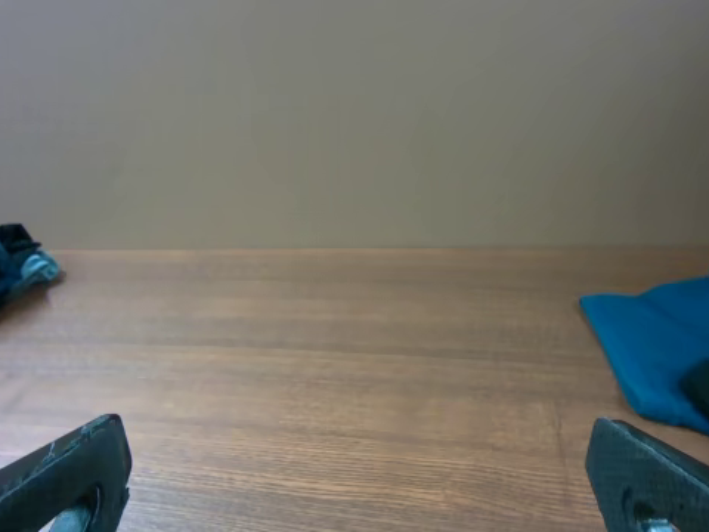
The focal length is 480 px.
### please estimate depth for point (x=207, y=274)
(Unit: centimetres) Digits only.
60.8

### please estimate depth for point (x=523, y=133)
(Unit: centimetres) Digits only.
53.7

### please estimate depth for point (x=86, y=138)
(Unit: centimetres) Digits only.
63.1

### please estimate depth for point (x=281, y=178)
(Unit: centimetres) Digits only.
61.2

### please estimate depth for point (x=327, y=130)
(Unit: centimetres) Digits only.
57.2

### please estimate depth for point (x=108, y=340)
(Unit: centimetres) Digits only.
48.7

### How far is point (x=263, y=235) from me, looking through this camera? (Unit: centimetres) Digits only.
65.8

